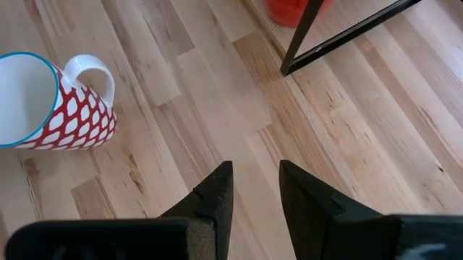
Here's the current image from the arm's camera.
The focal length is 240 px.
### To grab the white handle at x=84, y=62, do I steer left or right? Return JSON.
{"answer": "left"}

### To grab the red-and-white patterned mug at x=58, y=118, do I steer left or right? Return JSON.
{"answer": "left"}

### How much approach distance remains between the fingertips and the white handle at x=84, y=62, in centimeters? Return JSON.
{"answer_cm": 12.4}

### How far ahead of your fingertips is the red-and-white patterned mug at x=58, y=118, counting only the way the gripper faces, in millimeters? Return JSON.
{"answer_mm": 94}

